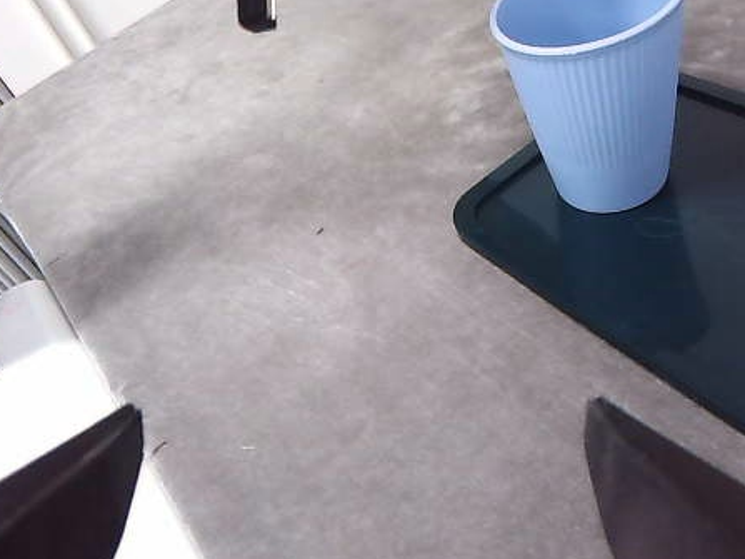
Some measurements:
Q1. Which way in the image, up or down, should the robot move the blue cup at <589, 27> to put it at the tray at <710, 282>?
A1. down

Q2. If the robot's other arm moved the tray at <710, 282> into line with this gripper, toward which side of the image would it move it?
A2. left

Q3. Holding the gripper in place, would the blue cup need a rightward shift to come in line with it? (Y/N)
A3. N

Q4. Would going 460mm forward take the gripper's fingertips beyond the tray at <710, 282>? (Y/N)
A4. Y

